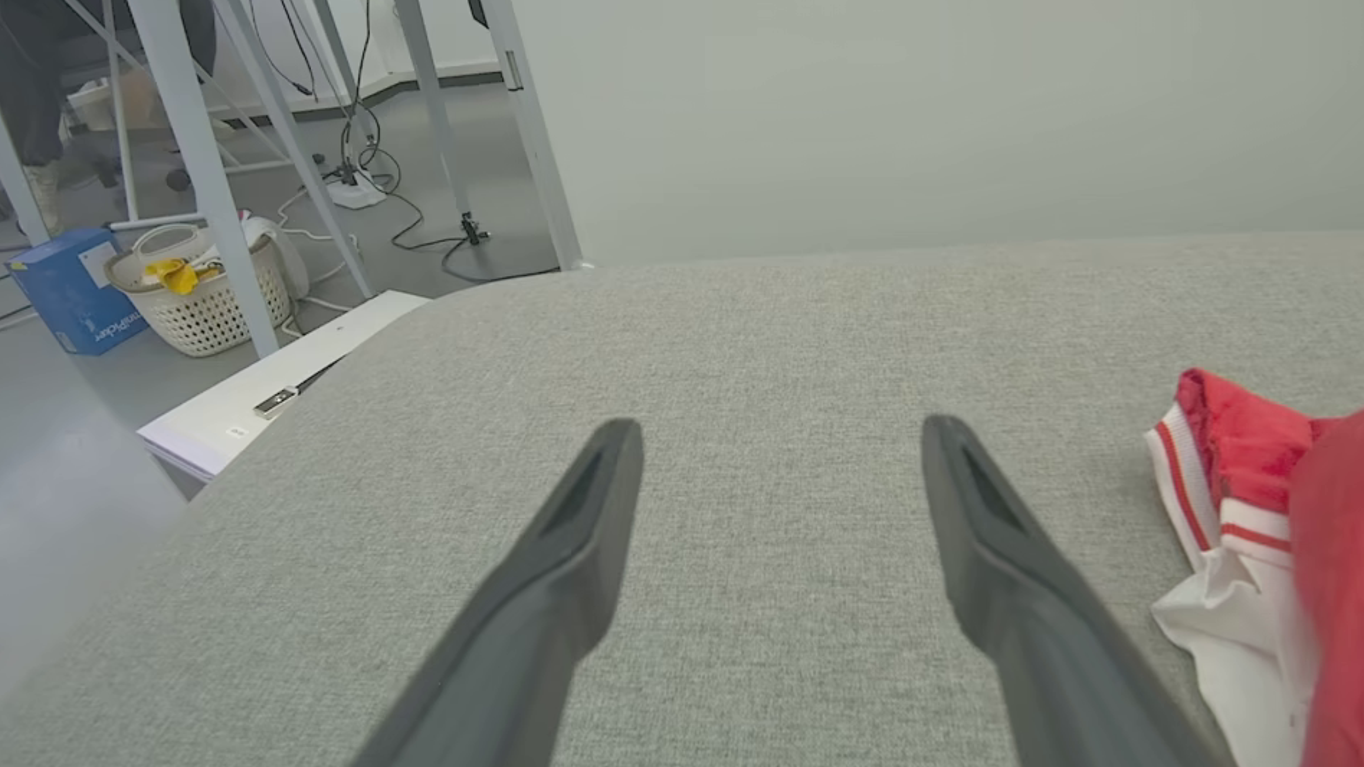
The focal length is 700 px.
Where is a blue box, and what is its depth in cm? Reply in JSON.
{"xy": [87, 310], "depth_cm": 105.5}
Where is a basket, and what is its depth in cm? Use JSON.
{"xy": [196, 320], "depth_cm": 103.8}
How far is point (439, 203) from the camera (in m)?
1.595
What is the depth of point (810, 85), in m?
0.588
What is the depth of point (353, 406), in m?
0.339
